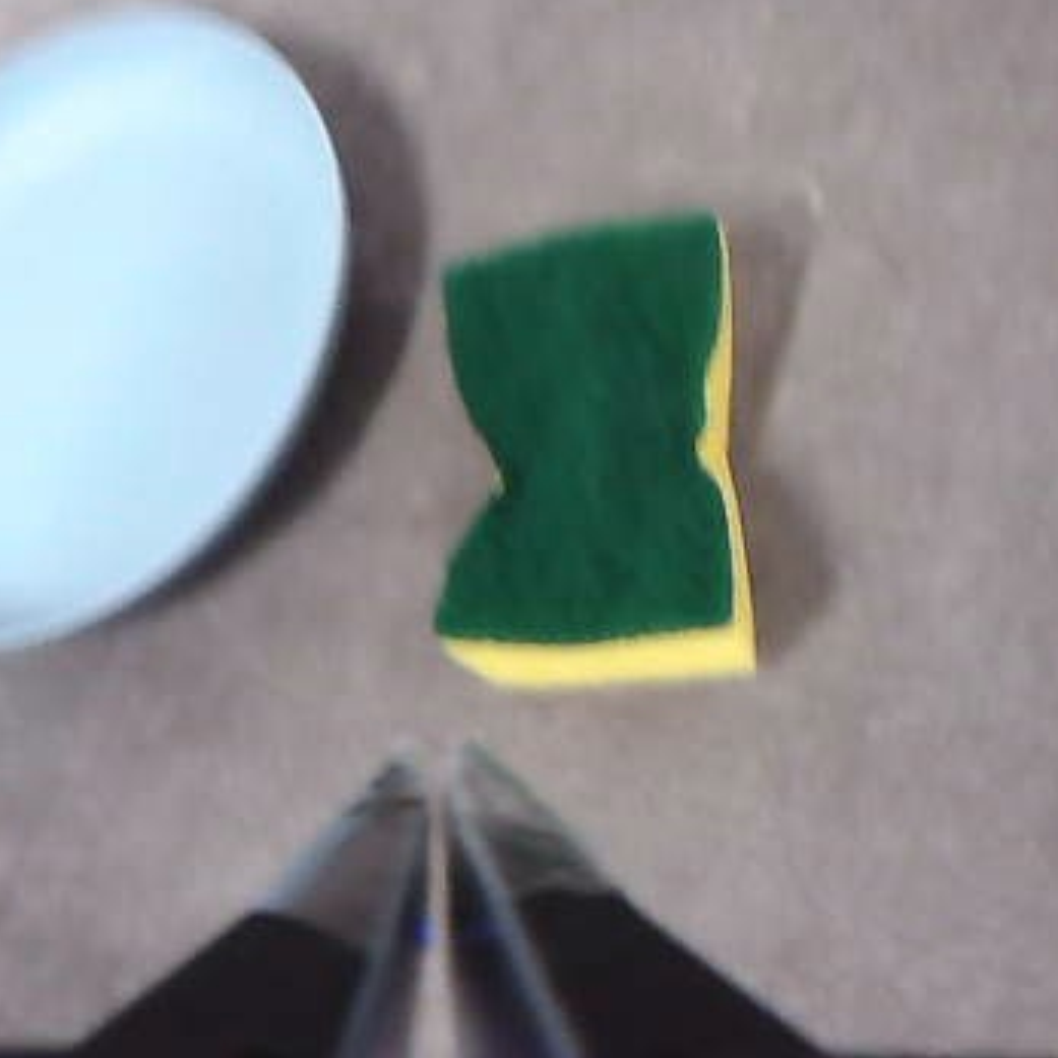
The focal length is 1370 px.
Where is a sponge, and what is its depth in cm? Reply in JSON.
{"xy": [602, 562], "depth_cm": 28.7}
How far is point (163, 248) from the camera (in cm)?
41.7
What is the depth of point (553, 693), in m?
0.323
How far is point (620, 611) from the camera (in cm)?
28.3
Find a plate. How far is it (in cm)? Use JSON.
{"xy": [65, 339], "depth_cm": 42.3}
